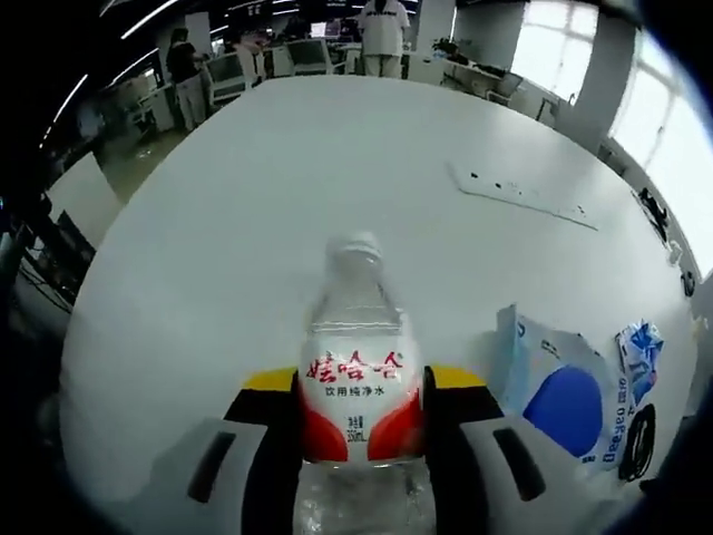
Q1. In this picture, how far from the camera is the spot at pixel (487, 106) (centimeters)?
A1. 50.8cm

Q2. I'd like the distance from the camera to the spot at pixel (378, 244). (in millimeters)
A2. 177mm

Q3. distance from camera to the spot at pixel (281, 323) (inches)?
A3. 5.4in

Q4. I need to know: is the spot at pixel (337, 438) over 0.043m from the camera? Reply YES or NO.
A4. YES

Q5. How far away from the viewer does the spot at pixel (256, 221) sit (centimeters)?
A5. 18.3cm

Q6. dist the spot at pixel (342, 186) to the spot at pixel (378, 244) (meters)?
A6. 0.076m

